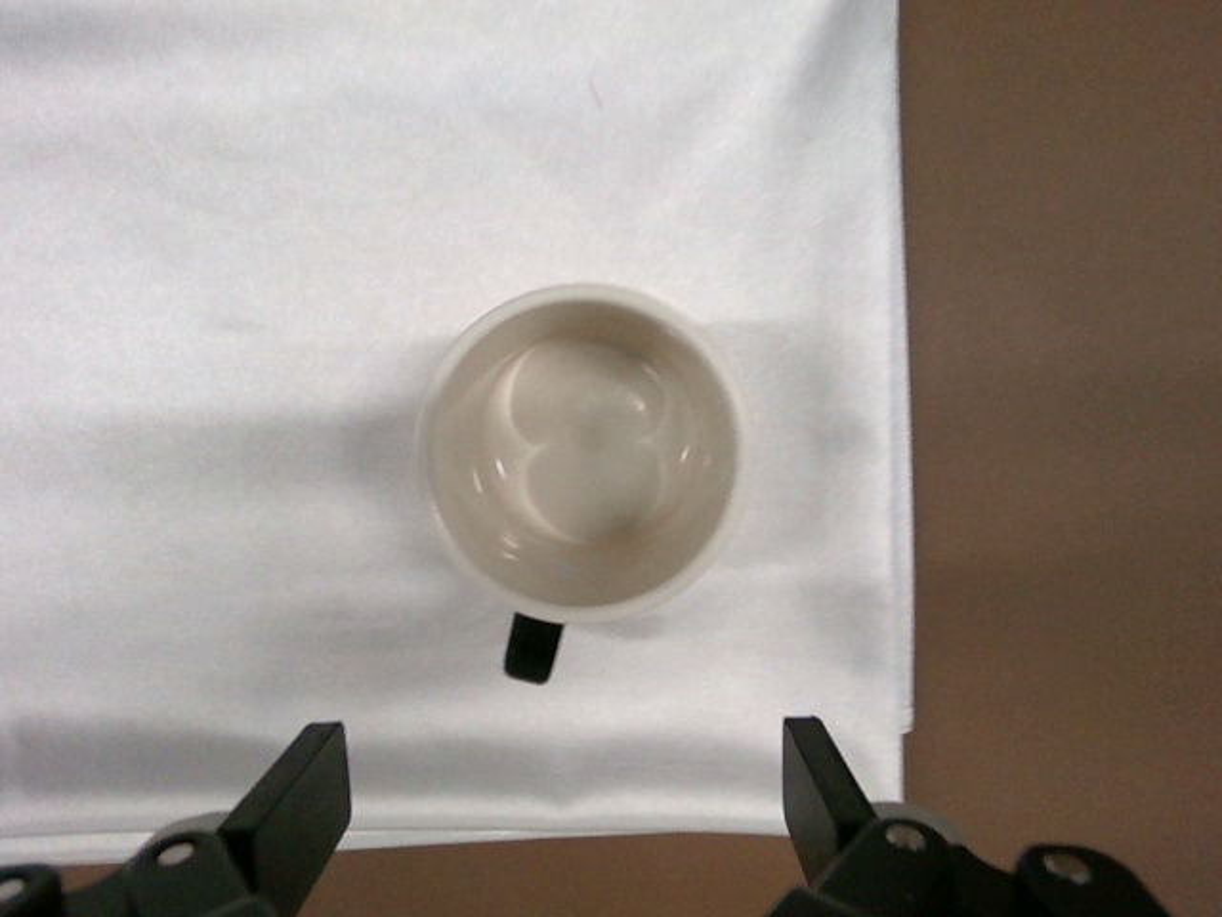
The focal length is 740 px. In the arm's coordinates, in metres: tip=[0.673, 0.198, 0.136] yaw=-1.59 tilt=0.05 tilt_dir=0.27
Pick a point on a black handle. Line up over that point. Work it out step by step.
Black handle: at (531, 648)
Going straight down, the gripper lands at: (589, 590)
Error right in the picture: about -0.021 m
Error up in the picture: about -0.015 m
Picture right, in the arm's axes = (cos(yaw), sin(yaw)) = (cos(-1.59), sin(-1.59)) = (-0.019, -1.000)
Picture up, in the arm's axes = (-sin(yaw), cos(yaw)) = (1.000, -0.019)
Move = error right * picture right + error up * picture up = -0.021 * (-0.019, -1.000) + (-0.015) * (1.000, -0.019) = (-0.015, 0.021) m
New position = tip + move = (0.673, 0.198) + (-0.015, 0.021) = (0.658, 0.219) m
Distance to move = sqrt((-0.015)^2 + 0.021^2) = 0.026 m
Lined up already (within 0.02 m)? 0.026 >= 0.02, so no
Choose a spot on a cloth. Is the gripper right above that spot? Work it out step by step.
Cloth: at (264, 201)
Going straight down, the gripper lands at: (589, 590)
Error right in the picture: about -0.123 m
Error up in the picture: about 0.154 m
Picture right, in the arm's axes = (cos(yaw), sin(yaw)) = (cos(-1.59), sin(-1.59)) = (-0.019, -1.000)
Picture up, in the arm's axes = (-sin(yaw), cos(yaw)) = (1.000, -0.019)
Move = error right * picture right + error up * picture up = -0.123 * (-0.019, -1.000) + 0.154 * (1.000, -0.019) = (0.156, 0.120) m
New position = tip + move = (0.673, 0.198) + (0.156, 0.120) = (0.829, 0.318) m
Distance to move = sqrt(0.156^2 + 0.120^2) = 0.197 m
Lined up (within 0.02 m)? 0.197 >= 0.02, so no
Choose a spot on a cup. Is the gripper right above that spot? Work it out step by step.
Cup: at (579, 440)
Going straight down, the gripper lands at: (589, 590)
Error right in the picture: about -0.003 m
Error up in the picture: about 0.059 m
Picture right, in the arm's axes = (cos(yaw), sin(yaw)) = (cos(-1.59), sin(-1.59)) = (-0.019, -1.000)
Picture up, in the arm's axes = (-sin(yaw), cos(yaw)) = (1.000, -0.019)
Move = error right * picture right + error up * picture up = -0.003 * (-0.019, -1.000) + 0.059 * (1.000, -0.019) = (0.059, 0.002) m
New position = tip + move = (0.673, 0.198) + (0.059, 0.002) = (0.732, 0.200) m
Distance to move = sqrt(0.059^2 + 0.002^2) = 0.059 m
Lined up (within 0.02 m)? 0.059 >= 0.02, so no
